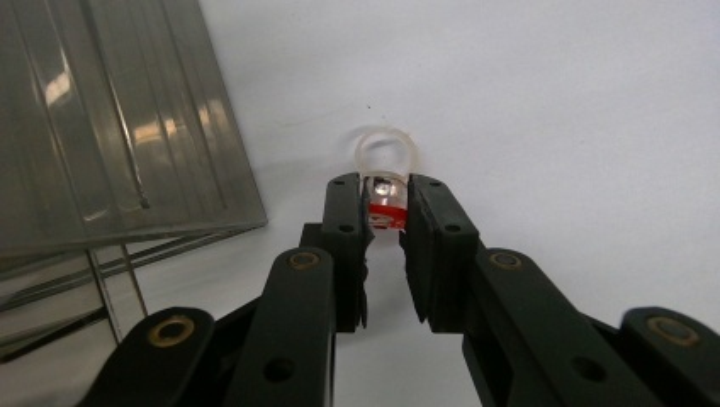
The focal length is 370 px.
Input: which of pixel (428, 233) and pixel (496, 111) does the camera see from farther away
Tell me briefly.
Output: Of pixel (428, 233) and pixel (496, 111), the more remote from the camera is pixel (496, 111).
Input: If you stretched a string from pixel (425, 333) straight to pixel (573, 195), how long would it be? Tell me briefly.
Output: Straight-line distance, pixel (425, 333) to pixel (573, 195): 6.8 centimetres.
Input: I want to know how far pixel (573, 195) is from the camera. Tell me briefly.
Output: In this image, the depth of pixel (573, 195) is roughly 12.3 centimetres.
